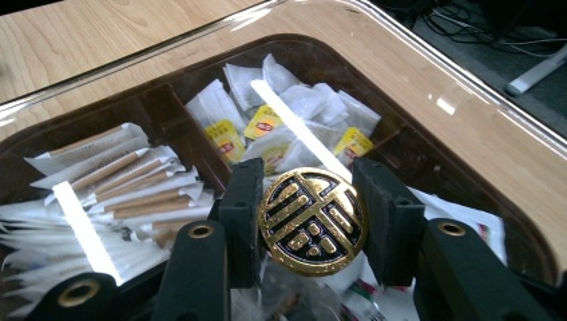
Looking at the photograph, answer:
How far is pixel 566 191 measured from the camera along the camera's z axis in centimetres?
26.4

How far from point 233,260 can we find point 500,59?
1.867 meters

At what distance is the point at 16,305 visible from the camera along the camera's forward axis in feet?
0.440

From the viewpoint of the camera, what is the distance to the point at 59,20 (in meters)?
0.320

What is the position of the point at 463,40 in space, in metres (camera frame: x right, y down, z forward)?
(0.957, -0.637, 1.521)

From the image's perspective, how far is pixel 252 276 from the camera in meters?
0.075

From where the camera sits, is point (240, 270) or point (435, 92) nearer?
point (240, 270)

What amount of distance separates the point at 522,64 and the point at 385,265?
1890 mm

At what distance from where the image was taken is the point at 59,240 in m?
0.151

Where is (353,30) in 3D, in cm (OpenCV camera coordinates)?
(9.0, -16.5, 36.4)

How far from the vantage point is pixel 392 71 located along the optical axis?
1.084 feet

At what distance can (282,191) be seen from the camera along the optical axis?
0.092 metres

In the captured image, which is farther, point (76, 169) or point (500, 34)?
point (500, 34)

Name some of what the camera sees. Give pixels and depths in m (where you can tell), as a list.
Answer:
- clear lid [429,100]
- round gold-and-black knob [310,222]: 0.086 m

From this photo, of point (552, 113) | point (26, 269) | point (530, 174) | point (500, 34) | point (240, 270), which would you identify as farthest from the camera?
point (500, 34)

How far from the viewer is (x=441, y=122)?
0.297 m

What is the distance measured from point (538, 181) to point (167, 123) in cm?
33.5

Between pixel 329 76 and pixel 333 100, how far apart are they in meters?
0.036
